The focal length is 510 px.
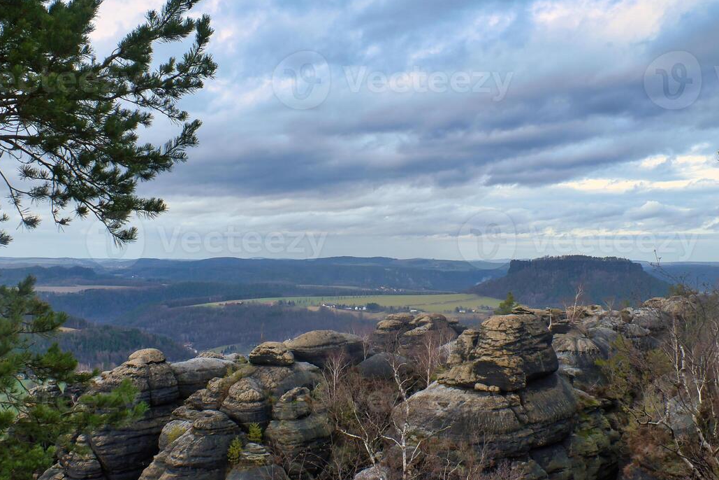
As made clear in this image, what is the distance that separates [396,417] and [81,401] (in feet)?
60.0

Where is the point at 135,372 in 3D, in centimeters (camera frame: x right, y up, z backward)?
(-1520, -902, -3392)

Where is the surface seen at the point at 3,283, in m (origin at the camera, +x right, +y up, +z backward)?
(-9.12, -1.12, -12.87)

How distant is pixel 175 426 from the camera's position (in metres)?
29.9

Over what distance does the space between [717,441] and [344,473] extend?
18.1 meters

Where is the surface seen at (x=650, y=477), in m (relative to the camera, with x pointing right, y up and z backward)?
(13.24, -10.85, -23.08)

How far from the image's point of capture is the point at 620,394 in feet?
102

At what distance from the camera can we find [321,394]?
33.1m

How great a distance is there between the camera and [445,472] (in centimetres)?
2243

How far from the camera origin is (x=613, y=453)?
2728 cm

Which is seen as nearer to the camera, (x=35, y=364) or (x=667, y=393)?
(x=35, y=364)

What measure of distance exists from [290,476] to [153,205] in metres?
22.4

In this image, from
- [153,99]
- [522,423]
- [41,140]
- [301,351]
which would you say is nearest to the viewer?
[41,140]

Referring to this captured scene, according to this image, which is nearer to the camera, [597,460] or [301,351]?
[597,460]

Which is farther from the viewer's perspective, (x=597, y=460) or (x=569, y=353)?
(x=569, y=353)

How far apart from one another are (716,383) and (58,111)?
74.0 ft

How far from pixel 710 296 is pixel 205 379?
116 feet

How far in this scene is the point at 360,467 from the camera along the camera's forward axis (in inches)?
1163

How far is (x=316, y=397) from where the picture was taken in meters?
32.9

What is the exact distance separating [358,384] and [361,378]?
5.19 feet

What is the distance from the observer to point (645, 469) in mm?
23530

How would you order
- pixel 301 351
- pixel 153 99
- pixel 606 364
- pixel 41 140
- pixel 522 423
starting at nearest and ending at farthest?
pixel 41 140
pixel 153 99
pixel 522 423
pixel 606 364
pixel 301 351

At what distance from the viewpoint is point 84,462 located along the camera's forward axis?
101 ft
